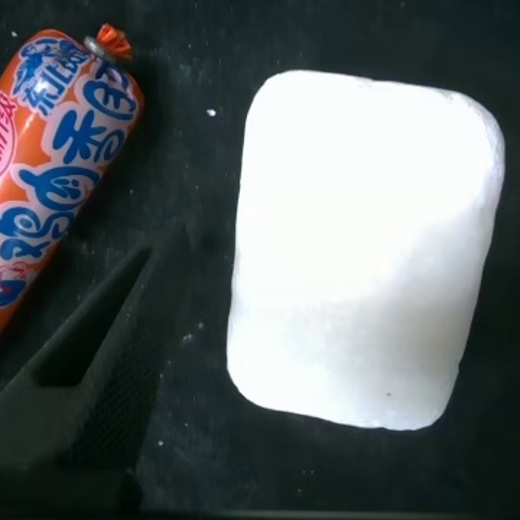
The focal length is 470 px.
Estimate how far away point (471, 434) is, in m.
0.142
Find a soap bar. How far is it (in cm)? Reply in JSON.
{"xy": [373, 178], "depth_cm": 10.0}
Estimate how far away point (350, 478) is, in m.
0.152
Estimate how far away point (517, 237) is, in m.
0.123
